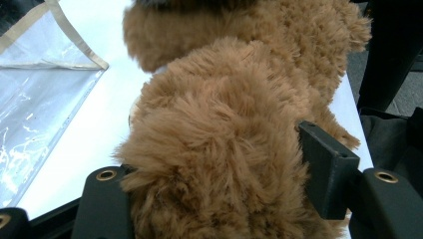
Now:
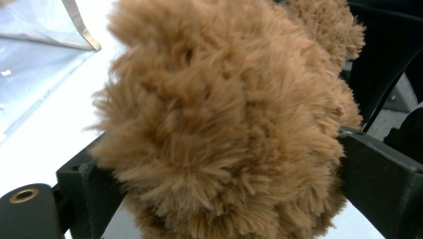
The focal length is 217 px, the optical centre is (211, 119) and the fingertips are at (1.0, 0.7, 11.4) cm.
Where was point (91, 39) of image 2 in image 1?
[98, 60]
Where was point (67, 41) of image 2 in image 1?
[77, 65]
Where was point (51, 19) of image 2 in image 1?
[57, 48]
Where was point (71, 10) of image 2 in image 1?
[75, 39]
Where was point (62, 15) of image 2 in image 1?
[67, 44]
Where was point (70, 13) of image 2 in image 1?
[74, 42]
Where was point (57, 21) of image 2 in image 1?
[63, 49]
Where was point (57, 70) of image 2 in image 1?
[73, 94]
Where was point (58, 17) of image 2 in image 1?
[64, 46]
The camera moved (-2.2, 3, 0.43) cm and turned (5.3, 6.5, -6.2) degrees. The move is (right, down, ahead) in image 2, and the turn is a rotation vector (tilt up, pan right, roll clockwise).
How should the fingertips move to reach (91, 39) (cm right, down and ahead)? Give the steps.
Same point in image 1: (98, 60)
Lens distortion: small
Corrected for the turn = (98, 60) rotated by (-5.3, -6.5, 6.2) degrees = (74, 64)
Parallax in y = 64 - 39 = 25 px
Pixels from centre = 64 - 119 = -55 px
Depth = (focal length * move down - pixels from centre * move ahead) / parallax = (217 * 3 - (-55) * 0.43) / 25 = (651 - (-23.65)) / 25 = 674.65 / 25 = 27.0 cm
Right of the camera ~ -15.1 cm
Down from the camera ~ -10.1 cm
Offset = (right, down, depth) - fingertips = (-15.1, -10.1, 27.0) - (1.0, 0.7, 11.4) = (-16.1, -10.8, 15.6) cm
If I closed now, would that point be between the fingertips? no
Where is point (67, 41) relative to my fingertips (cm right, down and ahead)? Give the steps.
Same point in image 1: (77, 65)
Lens distortion: small
Corrected for the turn = (77, 65) rotated by (-5.3, -6.5, 6.2) degrees = (50, 66)
Parallax in y = 66 - 41 = 25 px
Pixels from centre = 66 - 119 = -53 px
Depth = (focal length * move down - pixels from centre * move ahead) / parallax = (217 * 3 - (-53) * 0.43) / 25 = (651 - (-22.79)) / 25 = 673.79 / 25 = 27.0 cm
Right of the camera ~ -18.1 cm
Down from the camera ~ -9.9 cm
Offset = (right, down, depth) - fingertips = (-18.1, -9.9, 27.0) - (1.0, 0.7, 11.4) = (-19.1, -10.6, 15.6) cm
If I closed now, would that point be between the fingertips? no
